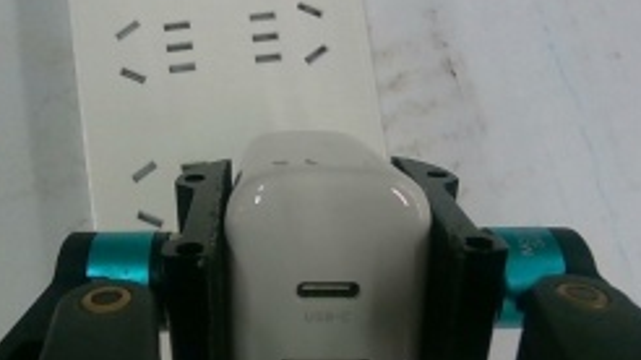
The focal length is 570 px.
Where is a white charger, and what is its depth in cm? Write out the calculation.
Pixel: (327, 319)
Endpoints: (233, 305), (420, 305)
Size in the image = 420 - 233 = 187 px
Actual size ~ 3.2 cm
Distance from the camera = focal length * actual size / size in the image = 570 * 3.2 / 187 = 9.8 cm
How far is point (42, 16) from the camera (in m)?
0.192
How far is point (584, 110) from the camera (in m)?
0.197
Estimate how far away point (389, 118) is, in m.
0.195
